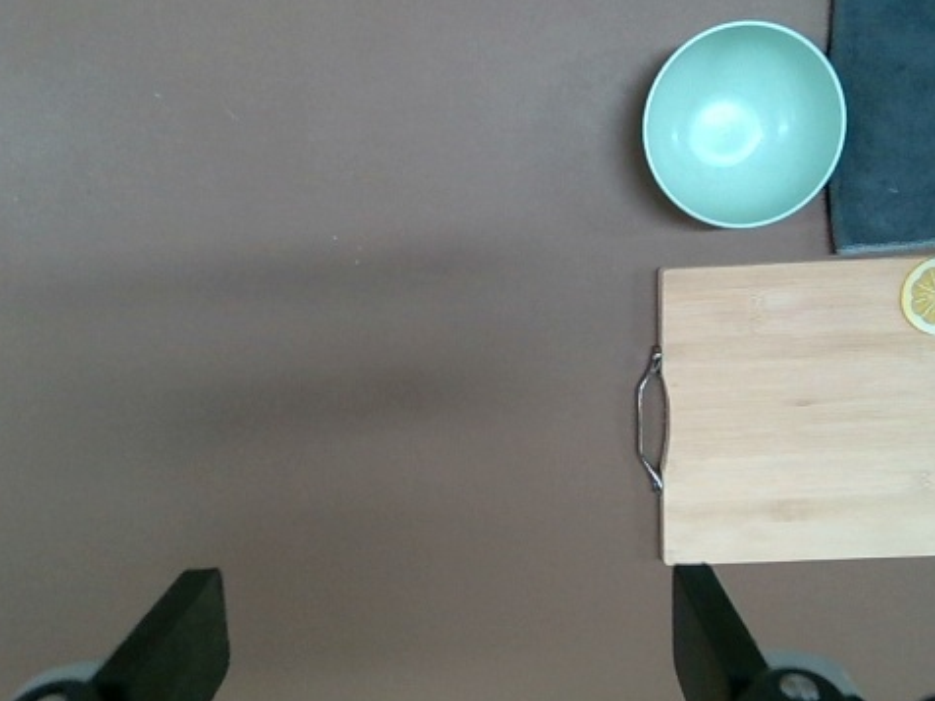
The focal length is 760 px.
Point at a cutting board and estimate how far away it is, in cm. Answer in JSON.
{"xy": [825, 421], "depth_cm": 57.4}
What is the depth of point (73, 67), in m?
0.547
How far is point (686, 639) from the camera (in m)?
0.137
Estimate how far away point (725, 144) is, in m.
0.543
